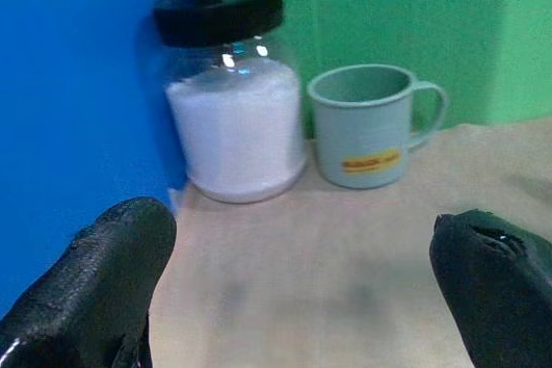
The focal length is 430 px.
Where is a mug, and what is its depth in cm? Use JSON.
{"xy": [358, 136], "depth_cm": 32.7}
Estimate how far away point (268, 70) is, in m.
0.327
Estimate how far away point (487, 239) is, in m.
0.080
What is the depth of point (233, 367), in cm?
24.0
